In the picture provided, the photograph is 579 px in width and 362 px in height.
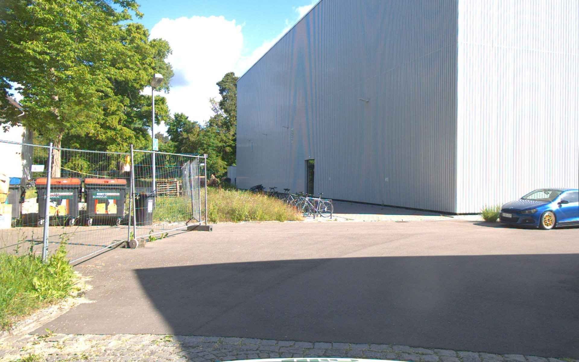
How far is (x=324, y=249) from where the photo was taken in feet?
33.6

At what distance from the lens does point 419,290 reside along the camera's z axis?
6831mm

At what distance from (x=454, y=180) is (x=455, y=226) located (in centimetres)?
532

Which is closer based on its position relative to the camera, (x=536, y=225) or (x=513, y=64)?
(x=536, y=225)

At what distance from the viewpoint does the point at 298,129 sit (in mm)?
41975

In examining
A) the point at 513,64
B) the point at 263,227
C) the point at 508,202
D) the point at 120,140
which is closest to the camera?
the point at 263,227

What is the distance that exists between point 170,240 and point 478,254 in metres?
6.92

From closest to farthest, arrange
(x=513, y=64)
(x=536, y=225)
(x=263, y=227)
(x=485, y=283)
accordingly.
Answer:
(x=485, y=283) → (x=263, y=227) → (x=536, y=225) → (x=513, y=64)

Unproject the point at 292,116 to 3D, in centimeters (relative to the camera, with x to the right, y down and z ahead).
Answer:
(-17, -525, 4361)

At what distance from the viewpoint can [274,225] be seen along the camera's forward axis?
1603 centimetres

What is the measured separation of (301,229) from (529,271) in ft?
23.4

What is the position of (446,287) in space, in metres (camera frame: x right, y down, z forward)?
(2.18, 1.50, 6.98)

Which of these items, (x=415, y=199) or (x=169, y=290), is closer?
(x=169, y=290)

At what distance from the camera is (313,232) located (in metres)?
13.2

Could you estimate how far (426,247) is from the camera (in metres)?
11.0

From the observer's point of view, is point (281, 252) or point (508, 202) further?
point (508, 202)

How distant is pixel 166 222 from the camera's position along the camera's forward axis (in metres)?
16.7

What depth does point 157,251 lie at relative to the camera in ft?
32.7

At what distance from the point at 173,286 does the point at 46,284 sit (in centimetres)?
160

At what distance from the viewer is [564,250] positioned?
11.5m

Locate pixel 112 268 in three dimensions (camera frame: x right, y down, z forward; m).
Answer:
(-3.08, 1.46, 8.25)

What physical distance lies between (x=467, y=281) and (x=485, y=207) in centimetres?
1245

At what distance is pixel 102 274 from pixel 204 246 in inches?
119
